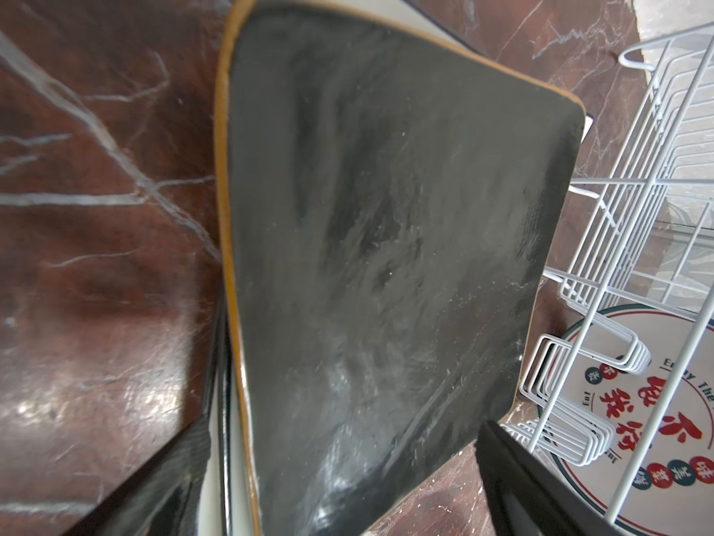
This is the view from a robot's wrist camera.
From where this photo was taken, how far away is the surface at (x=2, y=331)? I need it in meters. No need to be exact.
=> 0.08 meters
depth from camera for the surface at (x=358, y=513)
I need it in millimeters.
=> 159 millimeters
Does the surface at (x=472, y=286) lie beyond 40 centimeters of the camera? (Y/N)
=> N
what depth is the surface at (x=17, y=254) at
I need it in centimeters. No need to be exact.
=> 8 centimeters
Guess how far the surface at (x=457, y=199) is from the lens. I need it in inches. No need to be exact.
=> 5 inches
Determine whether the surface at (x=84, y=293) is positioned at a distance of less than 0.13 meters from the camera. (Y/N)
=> Y
